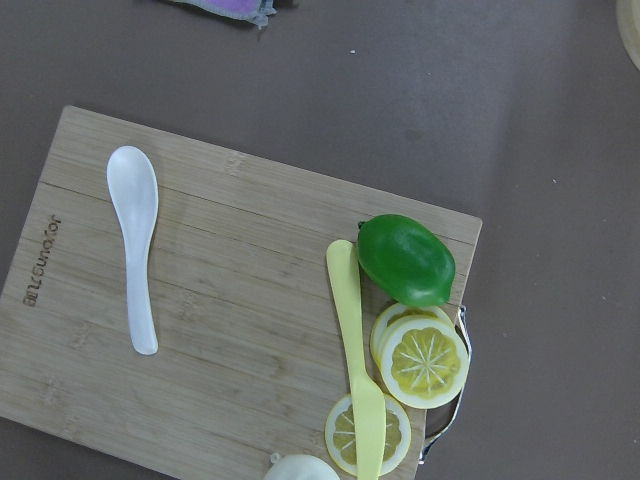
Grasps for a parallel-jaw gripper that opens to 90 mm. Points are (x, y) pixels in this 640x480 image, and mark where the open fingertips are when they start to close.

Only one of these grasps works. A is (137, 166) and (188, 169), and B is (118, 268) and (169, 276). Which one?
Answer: B

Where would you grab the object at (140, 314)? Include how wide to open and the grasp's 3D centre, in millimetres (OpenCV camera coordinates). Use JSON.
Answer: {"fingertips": [[116, 250], [170, 250]], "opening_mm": 41, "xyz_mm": [-131, 9, 339]}

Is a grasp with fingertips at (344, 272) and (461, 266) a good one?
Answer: Yes

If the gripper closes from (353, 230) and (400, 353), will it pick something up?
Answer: No

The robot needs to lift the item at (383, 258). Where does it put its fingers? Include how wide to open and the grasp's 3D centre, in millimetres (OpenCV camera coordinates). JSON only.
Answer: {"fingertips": [[380, 201], [424, 324]], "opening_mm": 89, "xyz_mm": [55, 16, 317]}

